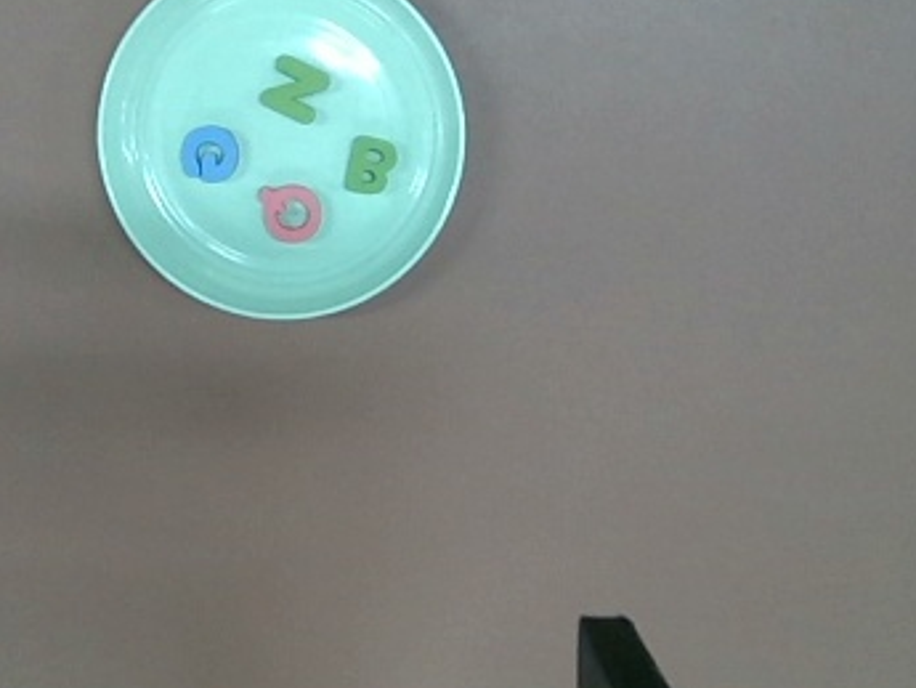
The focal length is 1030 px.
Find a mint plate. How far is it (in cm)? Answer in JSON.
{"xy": [187, 240], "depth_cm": 58.2}
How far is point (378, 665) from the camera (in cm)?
63.4
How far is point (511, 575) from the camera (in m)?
0.618
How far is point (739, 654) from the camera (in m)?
0.617
